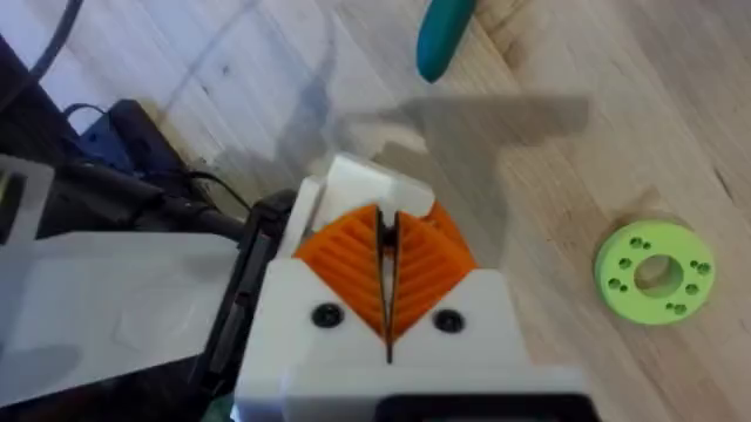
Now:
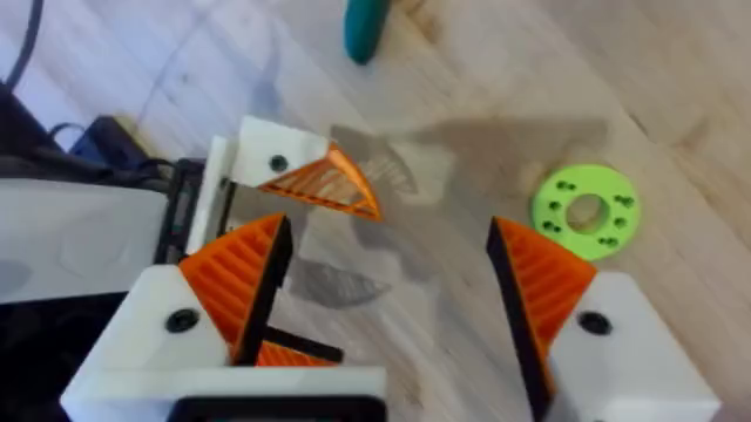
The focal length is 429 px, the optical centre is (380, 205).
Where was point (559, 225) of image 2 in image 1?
[626, 284]
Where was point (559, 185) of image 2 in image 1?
[632, 241]
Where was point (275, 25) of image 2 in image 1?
[336, 23]
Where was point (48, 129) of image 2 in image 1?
[62, 108]
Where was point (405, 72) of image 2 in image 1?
[476, 95]
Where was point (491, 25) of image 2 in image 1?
[579, 56]
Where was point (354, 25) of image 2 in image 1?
[432, 37]
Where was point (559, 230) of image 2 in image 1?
[625, 289]
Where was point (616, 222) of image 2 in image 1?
[687, 288]
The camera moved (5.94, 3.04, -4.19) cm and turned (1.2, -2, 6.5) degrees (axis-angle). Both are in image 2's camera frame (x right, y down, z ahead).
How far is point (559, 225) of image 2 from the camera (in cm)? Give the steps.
Match in image 1: (626, 284)
Lens distortion: small
Corrected for the turn = (626, 284) rotated by (-1.2, 2, -6.5) degrees = (655, 265)
Disparity in x = 655 - 559 = 96 px
Pixels from centre = 655 - 380 = 275 px
Depth = (focal length × move right - pixels from centre × move ahead) / disparity = (429 × 5.94 - 275 × (-4.19)) / 96 = (2548.26 - (-1152.25)) / 96 = 3700.51 / 96 = 38.5 cm
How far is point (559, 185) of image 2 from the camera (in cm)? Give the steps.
Match in image 1: (632, 241)
Lens distortion: small
Corrected for the turn = (632, 241) rotated by (-1.2, 2, -6.5) degrees = (656, 221)
Disparity in x = 656 - 559 = 97 px
Pixels from centre = 656 - 380 = 276 px
Depth = (focal length × move right - pixels from centre × move ahead) / disparity = (429 × 5.94 - 276 × (-4.19)) / 97 = (2548.26 - (-1156.44)) / 97 = 3704.7 / 97 = 38.2 cm
